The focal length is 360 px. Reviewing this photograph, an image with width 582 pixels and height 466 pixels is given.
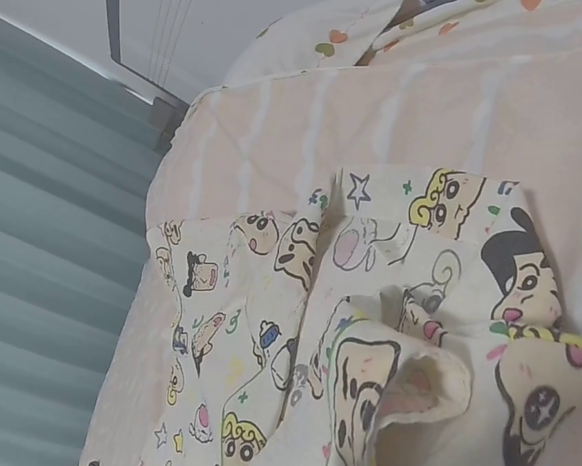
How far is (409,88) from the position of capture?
0.24 meters

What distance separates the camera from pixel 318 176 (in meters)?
0.28

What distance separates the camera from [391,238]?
18.8 centimetres

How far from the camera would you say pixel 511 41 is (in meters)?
0.21

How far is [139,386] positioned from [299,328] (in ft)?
1.76

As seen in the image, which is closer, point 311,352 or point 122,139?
point 311,352

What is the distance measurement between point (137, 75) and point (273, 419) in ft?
4.42

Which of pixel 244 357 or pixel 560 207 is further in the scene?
pixel 244 357

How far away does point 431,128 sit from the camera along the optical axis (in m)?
0.20

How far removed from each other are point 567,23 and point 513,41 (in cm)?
4.0

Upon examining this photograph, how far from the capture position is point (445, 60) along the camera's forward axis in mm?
276

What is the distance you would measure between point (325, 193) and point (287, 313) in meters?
0.08

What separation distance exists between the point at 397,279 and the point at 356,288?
0.03m

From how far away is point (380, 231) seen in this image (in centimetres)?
19.8

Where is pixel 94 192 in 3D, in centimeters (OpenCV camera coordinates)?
(-83.2, -19.6, 151.5)

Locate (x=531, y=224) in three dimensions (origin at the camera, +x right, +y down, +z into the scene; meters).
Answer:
(0.086, -0.007, 0.113)

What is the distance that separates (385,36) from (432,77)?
0.23 metres

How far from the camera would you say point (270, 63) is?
42.7 cm

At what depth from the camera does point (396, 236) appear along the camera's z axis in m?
0.18

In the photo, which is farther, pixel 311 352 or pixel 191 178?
pixel 191 178

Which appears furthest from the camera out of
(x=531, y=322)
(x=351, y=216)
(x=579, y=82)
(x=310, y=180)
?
(x=310, y=180)

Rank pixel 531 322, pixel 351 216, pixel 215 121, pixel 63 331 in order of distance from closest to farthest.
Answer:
pixel 531 322 → pixel 351 216 → pixel 215 121 → pixel 63 331

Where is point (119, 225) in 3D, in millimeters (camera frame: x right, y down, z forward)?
(-734, -54, 1542)
